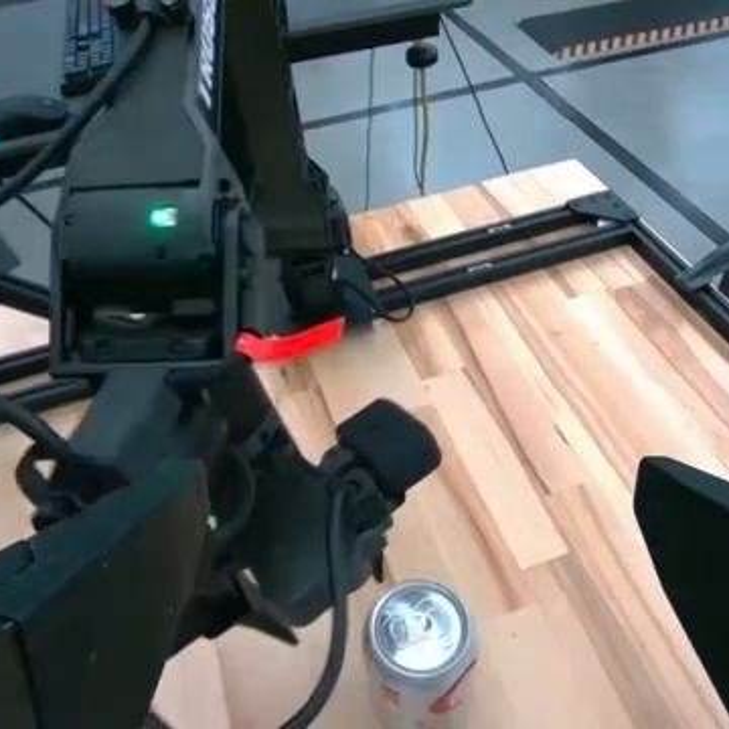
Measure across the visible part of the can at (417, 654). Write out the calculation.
Actual size ≈ 5.9 cm
Opposite edges: (365, 654), (476, 654)
Apparent size = 476 - 365 = 111 px
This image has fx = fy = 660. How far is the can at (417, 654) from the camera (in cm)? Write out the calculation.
Depth = focal length · actual size / apparent size = 660 · 5.9 / 111 = 35.1 cm
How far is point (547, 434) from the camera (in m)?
0.580
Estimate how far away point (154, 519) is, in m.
0.085
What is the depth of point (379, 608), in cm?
35.3
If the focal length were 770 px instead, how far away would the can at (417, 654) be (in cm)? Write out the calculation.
Depth = focal length · actual size / apparent size = 770 · 5.9 / 111 = 40.9 cm
